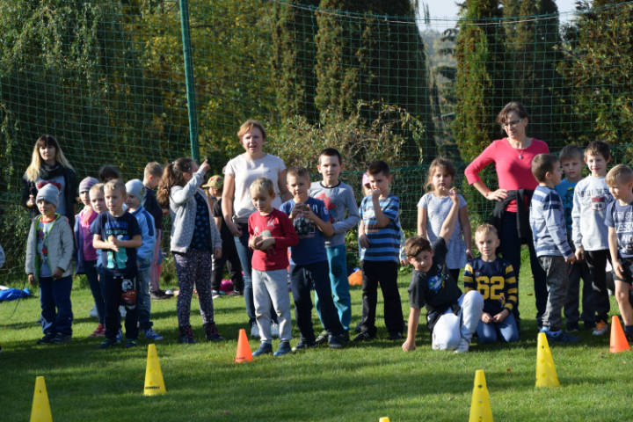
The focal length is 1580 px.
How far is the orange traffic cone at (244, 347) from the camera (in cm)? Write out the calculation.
Edges: (243, 328), (243, 362)
Physical span ≈ 25.1 cm
Span in the image = 362 - 328 = 34 px
Depth = focal length * physical span / span in the image = 1580 * 25.1 / 34 = 1166.4 cm
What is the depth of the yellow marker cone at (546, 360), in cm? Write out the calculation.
Edges: (544, 333), (544, 387)
Physical span ≈ 31.8 cm
Span in the image = 387 - 333 = 54 px
Depth = focal length * physical span / span in the image = 1580 * 31.8 / 54 = 930.4 cm
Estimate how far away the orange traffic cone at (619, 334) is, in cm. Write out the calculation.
Edges: (617, 315), (615, 353)
Physical span ≈ 26.4 cm
Span in the image = sqrt((617 - 615)^2 + (353 - 315)^2) = 38 px
Depth = focal length * physical span / span in the image = 1580 * 26.4 / 38 = 1097.7 cm
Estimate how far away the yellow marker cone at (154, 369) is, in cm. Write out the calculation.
Edges: (154, 343), (153, 396)
Physical span ≈ 32.8 cm
Span in the image = sqrt((154 - 153)^2 + (396 - 343)^2) = 53 px
Depth = focal length * physical span / span in the image = 1580 * 32.8 / 53 = 977.8 cm
